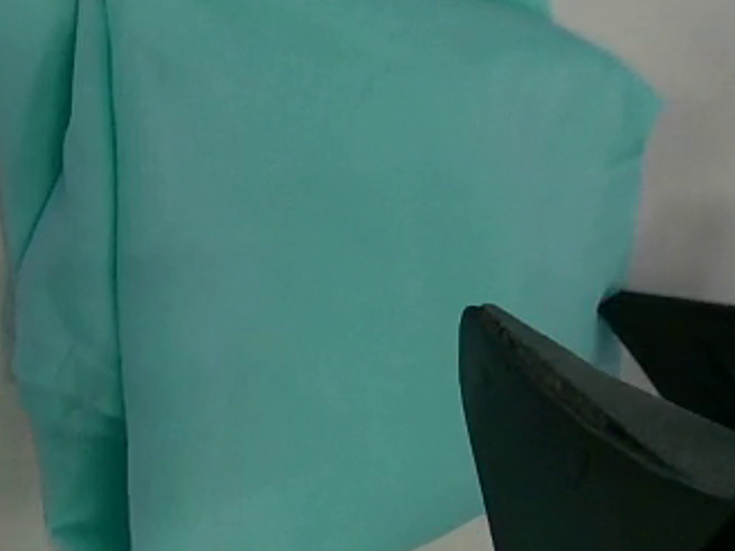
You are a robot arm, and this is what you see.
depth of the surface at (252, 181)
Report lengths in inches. It's about 9.5 in away.
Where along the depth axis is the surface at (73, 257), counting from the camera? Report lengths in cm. Approximately 22.2 cm.
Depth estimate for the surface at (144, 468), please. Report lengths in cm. I'd say 23.2 cm.
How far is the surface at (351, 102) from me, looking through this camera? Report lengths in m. 0.258 m, roughly.
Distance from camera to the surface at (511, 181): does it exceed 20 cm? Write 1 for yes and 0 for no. 1
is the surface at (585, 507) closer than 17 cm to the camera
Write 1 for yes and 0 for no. 1
